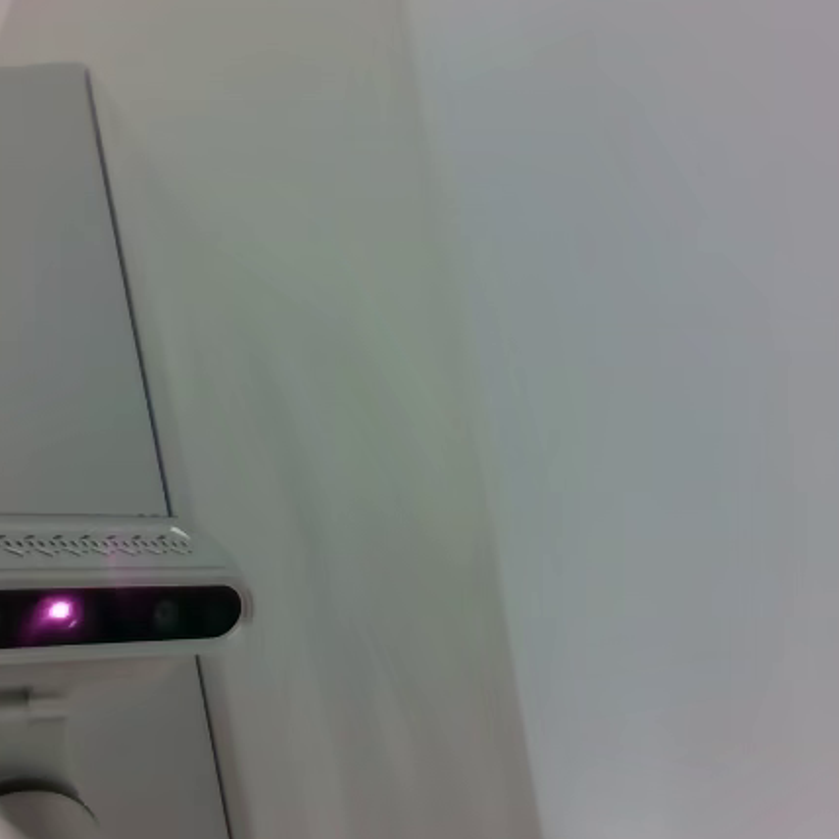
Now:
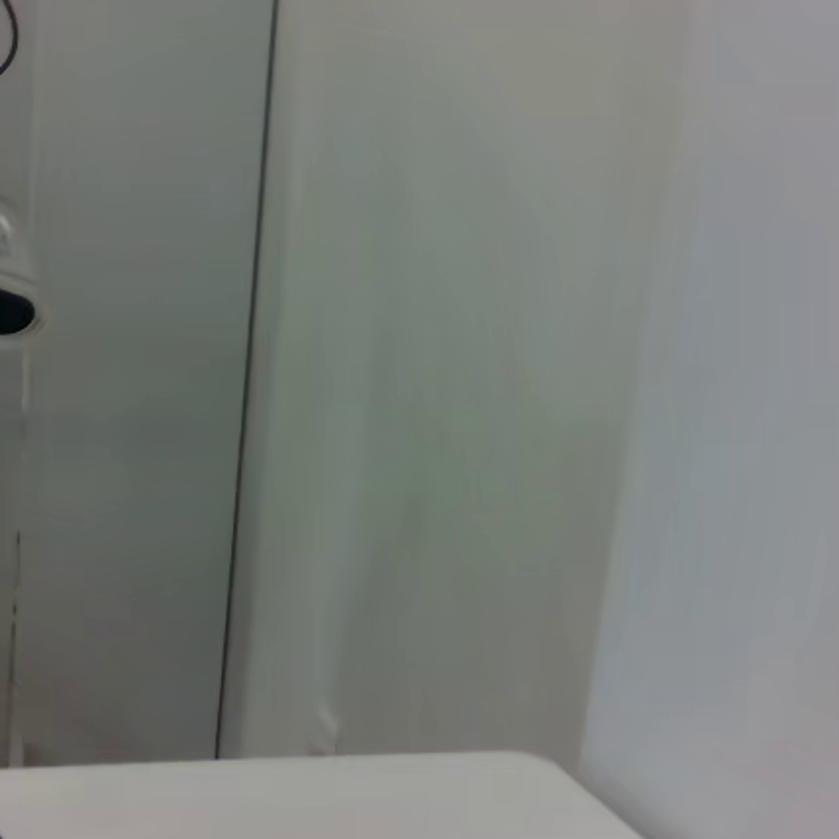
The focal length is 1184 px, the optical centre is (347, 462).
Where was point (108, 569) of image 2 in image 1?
[101, 791]
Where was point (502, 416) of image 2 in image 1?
[409, 550]
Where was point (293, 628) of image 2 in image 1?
[288, 797]
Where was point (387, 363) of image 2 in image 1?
[300, 527]
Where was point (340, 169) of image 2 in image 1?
[213, 365]
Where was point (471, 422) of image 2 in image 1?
[385, 562]
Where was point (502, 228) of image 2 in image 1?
[361, 386]
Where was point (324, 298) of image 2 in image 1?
[231, 482]
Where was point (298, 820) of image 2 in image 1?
out of view
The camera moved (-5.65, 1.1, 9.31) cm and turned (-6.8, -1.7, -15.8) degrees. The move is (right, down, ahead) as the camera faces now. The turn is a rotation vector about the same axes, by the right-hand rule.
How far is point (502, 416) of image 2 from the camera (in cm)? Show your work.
In image 1: (409, 550)
Lens distortion: small
Without the rotation = (409, 550) rotated by (6.8, 1.7, 15.8) degrees = (437, 429)
Shift in x = 437 - 502 = -65 px
Pixels from centre = 437 - 347 = 90 px
Depth = (focal length * move right - pixels from centre * move ahead) / shift = (1184 * (-5.65) - 90 * 9.31) / (-65) = (-6689.6 - 837.9) / (-65) = -7527.5 / (-65) = 115.8 cm
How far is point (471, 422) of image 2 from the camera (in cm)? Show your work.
In image 1: (385, 562)
Lens distortion: small
Without the rotation = (385, 562) rotated by (6.8, 1.7, 15.8) degrees = (410, 434)
Shift in x = 410 - 471 = -61 px
Pixels from centre = 410 - 347 = 63 px
Depth = (focal length * move right - pixels from centre * move ahead) / shift = (1184 * (-5.65) - 63 * 9.31) / (-61) = (-6689.6 - 586.53) / (-61) = -7276.13 / (-61) = 119.3 cm
